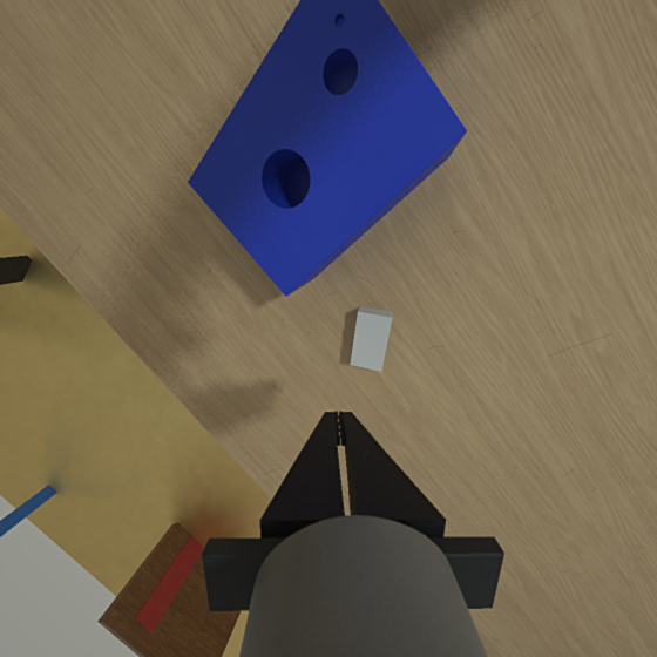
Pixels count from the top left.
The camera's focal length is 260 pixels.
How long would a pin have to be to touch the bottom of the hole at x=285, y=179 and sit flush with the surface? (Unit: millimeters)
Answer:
42
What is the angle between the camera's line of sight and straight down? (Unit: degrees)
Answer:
27
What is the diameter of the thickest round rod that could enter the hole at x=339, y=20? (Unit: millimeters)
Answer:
5
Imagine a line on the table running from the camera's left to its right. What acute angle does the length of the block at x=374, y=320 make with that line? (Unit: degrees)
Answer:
85
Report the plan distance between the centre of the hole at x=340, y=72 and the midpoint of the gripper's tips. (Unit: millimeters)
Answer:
196
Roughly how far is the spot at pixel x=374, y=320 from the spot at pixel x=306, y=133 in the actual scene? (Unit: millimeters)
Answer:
153
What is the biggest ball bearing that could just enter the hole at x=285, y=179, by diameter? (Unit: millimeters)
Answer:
34
